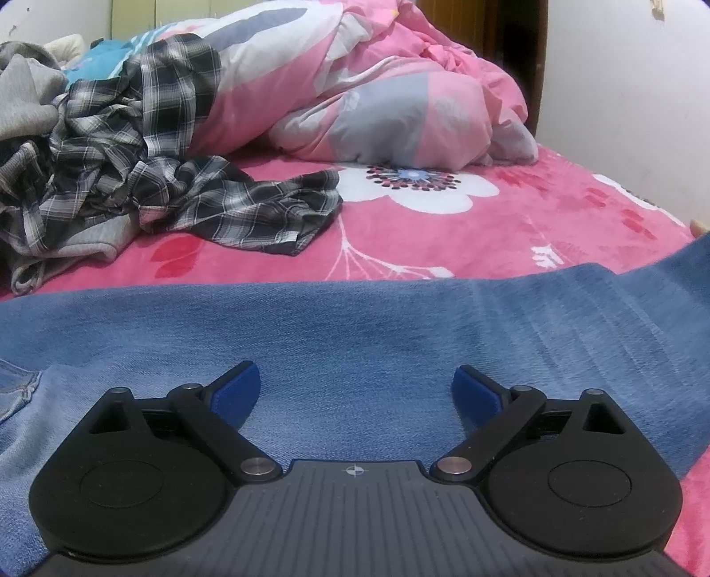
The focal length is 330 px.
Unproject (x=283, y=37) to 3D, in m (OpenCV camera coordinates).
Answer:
(-0.105, -0.365, 0.365)

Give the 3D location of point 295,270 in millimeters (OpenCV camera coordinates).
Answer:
(-45, -16, 243)

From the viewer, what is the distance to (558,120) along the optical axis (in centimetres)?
147.1

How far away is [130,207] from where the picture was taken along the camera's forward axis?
0.874 ft

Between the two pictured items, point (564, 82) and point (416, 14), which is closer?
point (416, 14)

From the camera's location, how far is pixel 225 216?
29.1 cm

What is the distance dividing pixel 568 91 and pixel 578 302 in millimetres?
1909

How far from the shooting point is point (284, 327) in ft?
0.512

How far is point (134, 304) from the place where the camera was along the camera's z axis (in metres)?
0.156

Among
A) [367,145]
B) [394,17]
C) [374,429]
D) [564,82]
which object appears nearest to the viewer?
[374,429]

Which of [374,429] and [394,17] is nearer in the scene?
[374,429]

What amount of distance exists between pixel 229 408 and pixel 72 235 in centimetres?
27.3

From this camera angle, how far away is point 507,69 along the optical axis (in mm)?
1938

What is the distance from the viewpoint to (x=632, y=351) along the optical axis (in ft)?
0.450

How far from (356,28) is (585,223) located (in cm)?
46.9

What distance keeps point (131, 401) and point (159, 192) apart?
0.259 metres

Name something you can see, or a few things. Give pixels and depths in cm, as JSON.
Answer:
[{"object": "pink flowered bed", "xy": [510, 239], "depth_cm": 28.7}, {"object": "pink duvet", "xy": [355, 97], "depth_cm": 42.1}, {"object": "crumpled plaid shirt", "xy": [147, 177], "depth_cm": 25.9}]

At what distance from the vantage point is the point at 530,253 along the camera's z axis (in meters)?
0.266
